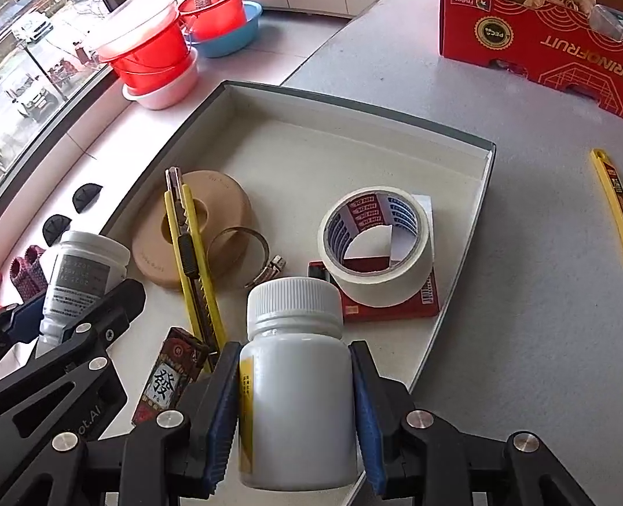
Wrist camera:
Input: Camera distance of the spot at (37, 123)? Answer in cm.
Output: About 107.4 cm.
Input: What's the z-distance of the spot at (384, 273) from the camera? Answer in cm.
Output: About 14.7 cm.
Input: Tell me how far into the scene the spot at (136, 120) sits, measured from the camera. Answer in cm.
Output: About 121.4 cm.
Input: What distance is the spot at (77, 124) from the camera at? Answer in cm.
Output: About 113.2 cm.
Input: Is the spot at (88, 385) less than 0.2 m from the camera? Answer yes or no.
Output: Yes.
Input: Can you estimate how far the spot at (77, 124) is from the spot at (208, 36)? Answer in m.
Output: About 0.629 m.
